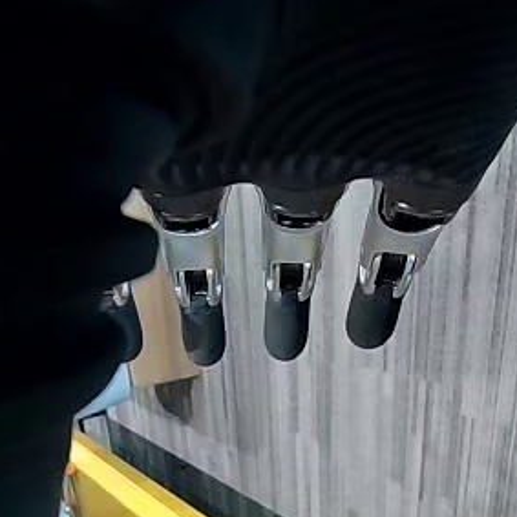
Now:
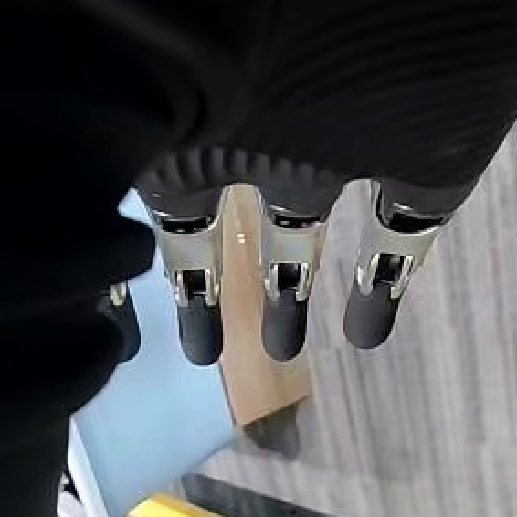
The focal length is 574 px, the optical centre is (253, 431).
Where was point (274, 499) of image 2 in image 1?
[172, 455]
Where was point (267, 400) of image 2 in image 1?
[162, 371]
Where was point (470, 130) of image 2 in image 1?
on the gripper
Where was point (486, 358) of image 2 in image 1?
[302, 373]
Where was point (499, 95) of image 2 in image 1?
on the gripper
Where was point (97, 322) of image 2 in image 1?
on the gripper
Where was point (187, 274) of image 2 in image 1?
on the gripper
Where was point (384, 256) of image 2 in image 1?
on the gripper
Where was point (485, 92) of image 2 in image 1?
on the gripper
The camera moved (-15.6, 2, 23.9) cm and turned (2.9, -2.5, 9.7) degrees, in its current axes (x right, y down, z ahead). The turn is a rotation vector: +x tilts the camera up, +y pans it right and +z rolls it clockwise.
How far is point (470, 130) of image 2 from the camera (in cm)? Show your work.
Same point in image 1: it moves with the camera, so can't triangulate
Estimated depth ≈ 7.6 cm
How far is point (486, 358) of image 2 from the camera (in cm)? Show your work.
Same point in image 1: (302, 373)
Lens distortion: small
Without the rotation = (302, 373) rotated by (-2.9, 2.5, -9.7) degrees = (319, 392)
Parallax in x = 319 - 486 = -167 px
Pixels from centre = 319 - 253 = 66 px
Depth = (focal length * move right - pixels from centre * move ahead) / parallax = (574 * (-15.6) - 66 * 23.9) / (-167) = (-8954.4 - 1577.4) / (-167) = -10531.8 / (-167) = 63.1 cm
